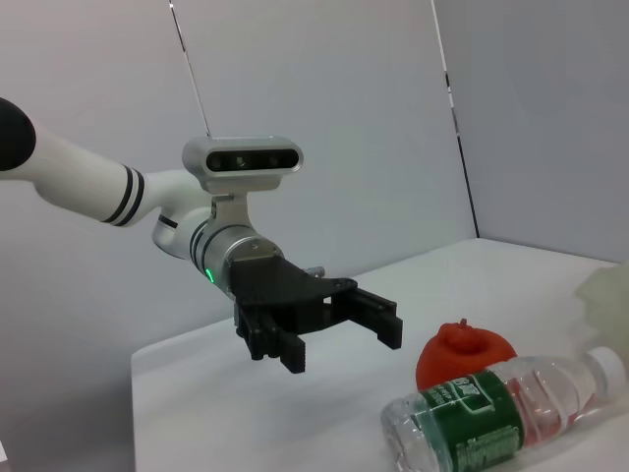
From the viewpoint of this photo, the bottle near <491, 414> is thirty-nine centimetres away.
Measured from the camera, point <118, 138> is eighty-three centimetres away.
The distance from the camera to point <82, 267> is eighty-three centimetres.
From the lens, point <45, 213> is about eighty centimetres away.
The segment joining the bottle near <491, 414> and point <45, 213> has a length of sixty-four centimetres.
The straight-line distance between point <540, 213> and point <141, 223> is fifty-six centimetres.
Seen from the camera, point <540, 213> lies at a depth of eighty-five centimetres.
